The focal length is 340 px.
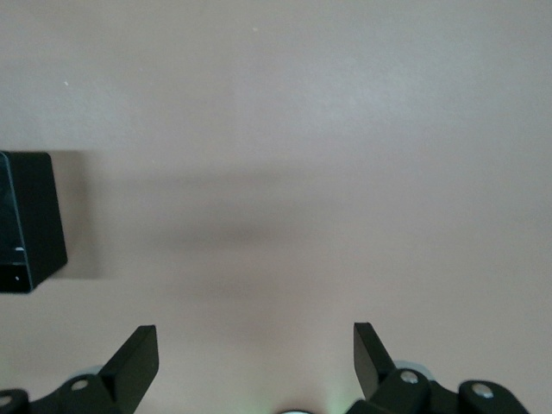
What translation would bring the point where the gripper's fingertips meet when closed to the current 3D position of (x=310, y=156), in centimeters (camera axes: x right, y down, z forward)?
(6.6, -14.7, 40.2)

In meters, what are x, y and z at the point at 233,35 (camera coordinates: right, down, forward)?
(-0.072, -0.275, 0.529)

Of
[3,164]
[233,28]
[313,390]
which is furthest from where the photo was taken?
[313,390]

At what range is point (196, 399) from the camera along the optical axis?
70.3 cm

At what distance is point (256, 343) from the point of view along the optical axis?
2.163 feet

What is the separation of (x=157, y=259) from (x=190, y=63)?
1.166ft

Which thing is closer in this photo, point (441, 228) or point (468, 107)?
point (468, 107)

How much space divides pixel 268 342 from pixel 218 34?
0.563 m

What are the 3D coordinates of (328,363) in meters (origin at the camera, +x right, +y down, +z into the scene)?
(0.099, 0.308, 0.659)

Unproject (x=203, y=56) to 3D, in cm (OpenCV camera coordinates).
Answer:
(-12.1, -24.7, 54.0)

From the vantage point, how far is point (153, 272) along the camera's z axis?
2.095 ft

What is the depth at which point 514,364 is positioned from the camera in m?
0.629

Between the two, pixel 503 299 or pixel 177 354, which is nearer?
pixel 503 299

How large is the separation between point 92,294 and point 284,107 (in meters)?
0.521

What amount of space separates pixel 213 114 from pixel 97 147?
22.1cm

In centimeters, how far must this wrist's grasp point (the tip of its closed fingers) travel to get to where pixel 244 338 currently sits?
53.6

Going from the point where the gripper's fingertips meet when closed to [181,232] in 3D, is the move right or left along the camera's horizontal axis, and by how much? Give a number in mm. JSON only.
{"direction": "left", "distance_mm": 167}

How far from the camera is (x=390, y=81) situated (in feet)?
1.733

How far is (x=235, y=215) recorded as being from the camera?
599mm

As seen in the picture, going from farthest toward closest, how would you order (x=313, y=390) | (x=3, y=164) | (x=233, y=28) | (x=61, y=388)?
(x=313, y=390)
(x=3, y=164)
(x=233, y=28)
(x=61, y=388)

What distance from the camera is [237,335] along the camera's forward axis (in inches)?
25.90

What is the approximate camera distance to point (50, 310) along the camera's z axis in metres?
0.677

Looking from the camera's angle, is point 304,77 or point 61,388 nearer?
point 61,388

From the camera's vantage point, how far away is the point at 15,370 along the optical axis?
720 mm

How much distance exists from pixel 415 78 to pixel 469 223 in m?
0.262

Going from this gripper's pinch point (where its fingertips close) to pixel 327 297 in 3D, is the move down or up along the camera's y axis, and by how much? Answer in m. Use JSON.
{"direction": "down", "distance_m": 0.106}

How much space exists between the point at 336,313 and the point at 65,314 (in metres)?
0.549
